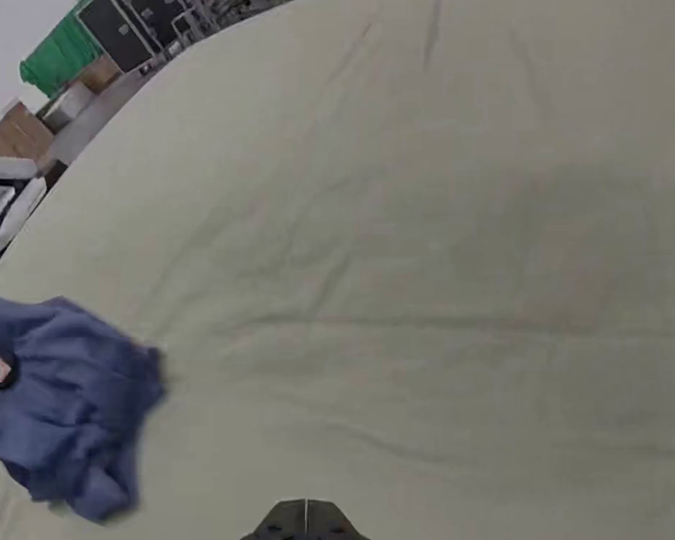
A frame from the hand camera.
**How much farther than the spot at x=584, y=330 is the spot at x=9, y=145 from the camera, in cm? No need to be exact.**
Roughly 462 cm

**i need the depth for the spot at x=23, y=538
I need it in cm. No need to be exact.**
Roughly 26 cm

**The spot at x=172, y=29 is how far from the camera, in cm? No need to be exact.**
Roughly 460 cm

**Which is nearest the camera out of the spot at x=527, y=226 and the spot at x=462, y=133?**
The spot at x=527, y=226

